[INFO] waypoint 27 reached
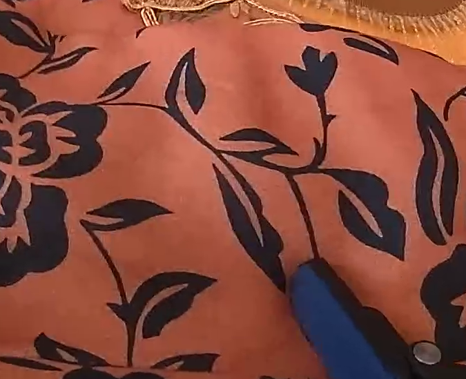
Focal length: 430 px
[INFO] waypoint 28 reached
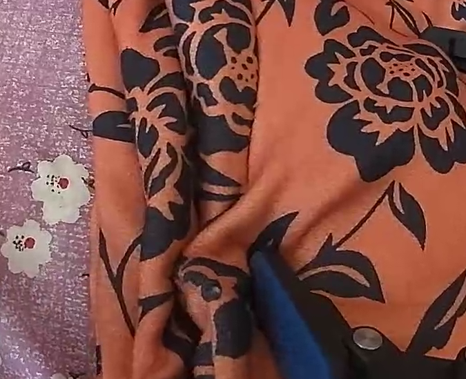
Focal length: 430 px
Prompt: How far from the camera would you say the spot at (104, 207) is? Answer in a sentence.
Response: From the look of it, the spot at (104, 207) is 0.130 m from the camera.

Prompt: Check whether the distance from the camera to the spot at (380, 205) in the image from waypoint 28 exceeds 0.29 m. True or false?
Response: False.

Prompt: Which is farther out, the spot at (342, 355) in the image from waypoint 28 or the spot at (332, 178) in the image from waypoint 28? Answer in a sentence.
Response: Given the spot at (342, 355) in the image from waypoint 28 and the spot at (332, 178) in the image from waypoint 28, the farther one from the lens is the spot at (332, 178) in the image from waypoint 28.

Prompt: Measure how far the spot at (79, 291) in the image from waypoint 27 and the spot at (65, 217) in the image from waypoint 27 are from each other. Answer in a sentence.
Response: The 3D distance between the spot at (79, 291) in the image from waypoint 27 and the spot at (65, 217) in the image from waypoint 27 comes to 0.022 m.

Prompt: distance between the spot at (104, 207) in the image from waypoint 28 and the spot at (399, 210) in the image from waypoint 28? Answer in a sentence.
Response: Going straight from the spot at (104, 207) in the image from waypoint 28 to the spot at (399, 210) in the image from waypoint 28 covers 0.093 m.

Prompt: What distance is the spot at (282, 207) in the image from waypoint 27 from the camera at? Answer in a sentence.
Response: The spot at (282, 207) in the image from waypoint 27 is at a depth of 0.116 m.

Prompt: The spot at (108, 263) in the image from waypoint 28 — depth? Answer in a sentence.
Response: The z-distance from the camera to the spot at (108, 263) in the image from waypoint 28 is 0.125 m.

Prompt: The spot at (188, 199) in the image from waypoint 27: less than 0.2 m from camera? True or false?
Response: True.

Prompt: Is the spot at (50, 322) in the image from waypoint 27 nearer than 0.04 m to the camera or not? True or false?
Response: False.

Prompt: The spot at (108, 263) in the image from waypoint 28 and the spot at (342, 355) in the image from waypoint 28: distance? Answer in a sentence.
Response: Going straight from the spot at (108, 263) in the image from waypoint 28 to the spot at (342, 355) in the image from waypoint 28 covers 0.076 m.

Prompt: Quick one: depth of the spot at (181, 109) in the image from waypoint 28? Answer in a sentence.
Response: The spot at (181, 109) in the image from waypoint 28 has a depth from the camera of 0.128 m.

